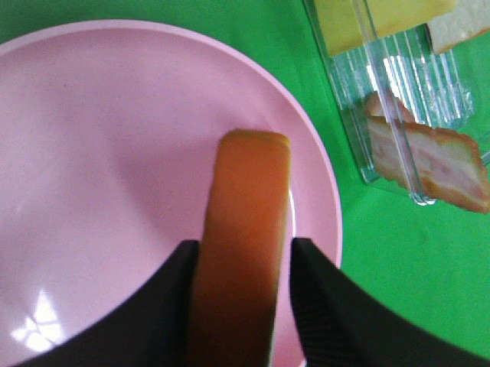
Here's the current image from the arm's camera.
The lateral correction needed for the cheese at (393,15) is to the right.
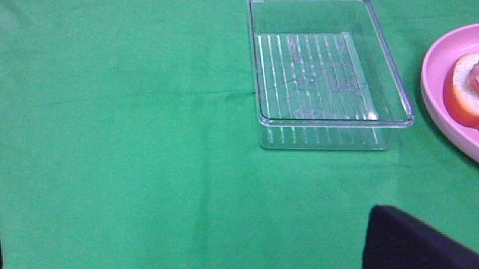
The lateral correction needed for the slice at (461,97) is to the right.
